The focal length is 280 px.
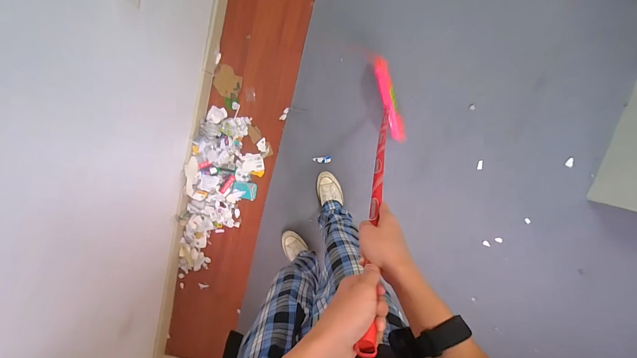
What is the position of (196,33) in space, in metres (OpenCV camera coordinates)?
(-0.463, -0.553, 1.064)

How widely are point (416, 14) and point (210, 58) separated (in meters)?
0.913

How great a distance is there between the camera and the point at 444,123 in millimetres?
1288

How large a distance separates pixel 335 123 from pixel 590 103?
1085 mm

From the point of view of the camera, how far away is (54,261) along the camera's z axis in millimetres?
691

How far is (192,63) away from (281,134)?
1.466 feet

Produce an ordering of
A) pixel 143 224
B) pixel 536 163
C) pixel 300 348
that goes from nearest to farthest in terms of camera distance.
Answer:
pixel 300 348 < pixel 143 224 < pixel 536 163

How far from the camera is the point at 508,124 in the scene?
1.225 m

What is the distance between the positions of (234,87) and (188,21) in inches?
12.29

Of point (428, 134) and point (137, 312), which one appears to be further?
point (428, 134)

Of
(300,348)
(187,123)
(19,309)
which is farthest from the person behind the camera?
(187,123)

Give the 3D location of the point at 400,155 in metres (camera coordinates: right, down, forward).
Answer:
(0.403, -0.115, 1.370)

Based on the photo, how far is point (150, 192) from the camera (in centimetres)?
103.1

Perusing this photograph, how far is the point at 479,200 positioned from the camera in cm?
132.8

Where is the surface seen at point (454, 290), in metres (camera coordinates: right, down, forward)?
(0.671, 0.551, 1.380)

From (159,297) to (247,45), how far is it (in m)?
1.198

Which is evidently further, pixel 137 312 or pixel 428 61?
pixel 428 61

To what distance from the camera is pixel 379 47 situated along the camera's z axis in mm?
1214

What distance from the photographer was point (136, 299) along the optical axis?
1.087 meters

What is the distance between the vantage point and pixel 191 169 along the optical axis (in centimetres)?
123.5

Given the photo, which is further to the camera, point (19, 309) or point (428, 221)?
point (428, 221)

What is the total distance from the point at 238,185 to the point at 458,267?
45.28 inches

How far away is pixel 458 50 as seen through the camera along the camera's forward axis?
1.229 m
